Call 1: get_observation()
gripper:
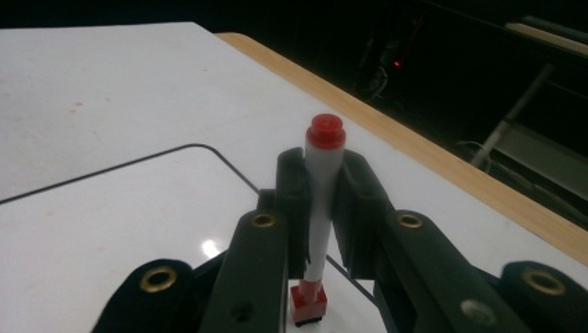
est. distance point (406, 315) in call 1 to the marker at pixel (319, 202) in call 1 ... 41 millimeters
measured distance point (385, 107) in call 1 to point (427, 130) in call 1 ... 283 millimeters
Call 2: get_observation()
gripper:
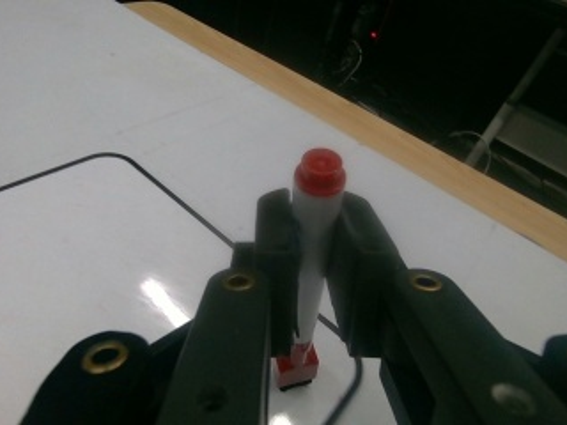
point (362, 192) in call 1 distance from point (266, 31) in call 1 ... 1297 millimeters
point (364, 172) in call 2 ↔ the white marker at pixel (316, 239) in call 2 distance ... 220 millimeters
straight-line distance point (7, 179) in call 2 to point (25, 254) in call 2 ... 63 millimeters
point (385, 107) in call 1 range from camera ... 1788 millimeters
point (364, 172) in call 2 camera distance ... 302 millimeters
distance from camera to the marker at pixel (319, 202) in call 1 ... 95 millimeters
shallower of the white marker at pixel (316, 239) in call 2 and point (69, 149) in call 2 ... The white marker at pixel (316, 239) in call 2
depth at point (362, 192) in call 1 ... 77 millimeters
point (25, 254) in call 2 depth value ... 183 millimeters
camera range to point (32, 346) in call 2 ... 153 millimeters
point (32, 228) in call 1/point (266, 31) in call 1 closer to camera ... Point (32, 228) in call 1
